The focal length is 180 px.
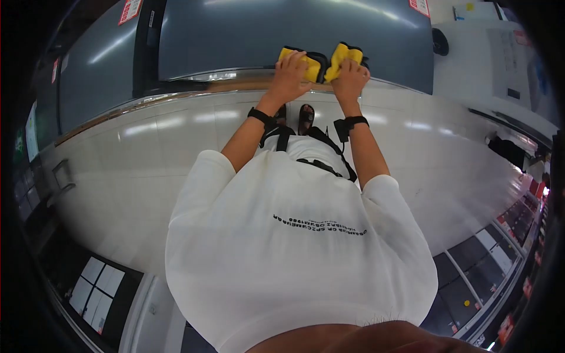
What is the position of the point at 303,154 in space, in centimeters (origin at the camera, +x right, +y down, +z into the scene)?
(3.5, -5.8, 47.0)

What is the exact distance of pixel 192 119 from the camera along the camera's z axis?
128.5 centimetres

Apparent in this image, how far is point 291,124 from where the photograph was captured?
1.360m

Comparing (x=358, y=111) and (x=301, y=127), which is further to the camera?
(x=301, y=127)

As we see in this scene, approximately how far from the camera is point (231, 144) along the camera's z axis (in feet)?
1.298

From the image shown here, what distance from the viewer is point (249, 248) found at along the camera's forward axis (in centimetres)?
18.7

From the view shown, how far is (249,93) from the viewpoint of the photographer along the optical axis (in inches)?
52.06

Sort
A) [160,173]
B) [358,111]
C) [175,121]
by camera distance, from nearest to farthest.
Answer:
[358,111] → [175,121] → [160,173]

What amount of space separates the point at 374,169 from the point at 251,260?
33.4cm

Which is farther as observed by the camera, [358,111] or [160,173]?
[160,173]

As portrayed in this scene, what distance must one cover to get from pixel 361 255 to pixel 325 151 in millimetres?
344

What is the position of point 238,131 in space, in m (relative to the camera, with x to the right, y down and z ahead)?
(-0.121, -0.107, 0.404)

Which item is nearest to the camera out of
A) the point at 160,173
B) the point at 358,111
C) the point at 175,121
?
the point at 358,111

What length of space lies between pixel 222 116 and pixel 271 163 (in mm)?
1172

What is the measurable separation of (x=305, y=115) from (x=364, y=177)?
105.7 centimetres

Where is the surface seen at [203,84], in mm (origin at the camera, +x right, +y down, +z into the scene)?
(-618, -656, 1058)

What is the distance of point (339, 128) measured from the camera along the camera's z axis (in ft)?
1.653

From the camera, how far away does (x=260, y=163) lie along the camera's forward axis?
356mm

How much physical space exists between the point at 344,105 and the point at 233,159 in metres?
0.330

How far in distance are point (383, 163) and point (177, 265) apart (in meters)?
0.445

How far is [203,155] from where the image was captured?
1.096 feet

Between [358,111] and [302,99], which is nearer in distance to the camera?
[358,111]

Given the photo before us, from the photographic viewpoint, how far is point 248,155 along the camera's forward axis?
40.4 centimetres
